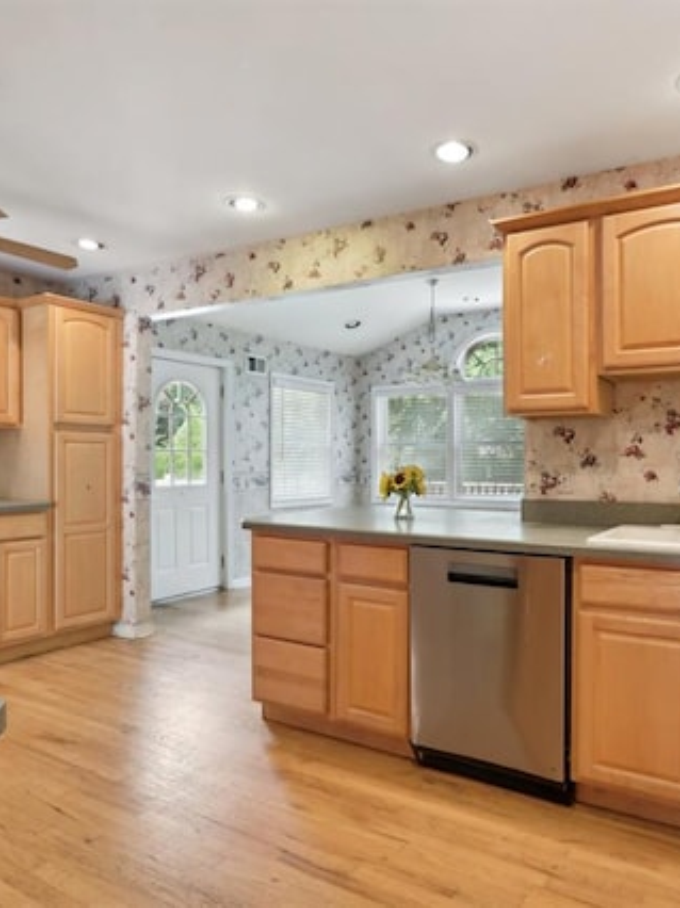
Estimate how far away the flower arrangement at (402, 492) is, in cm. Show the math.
Endpoints: (406, 464), (406, 519)
Actual size ≈ 25.9 cm
Size in the image = 519 - 464 = 55 px
Focal length ≈ 640 px
Distance from the camera = focal length × actual size / size in the image = 640 × 25.9 / 55 = 301.4 cm
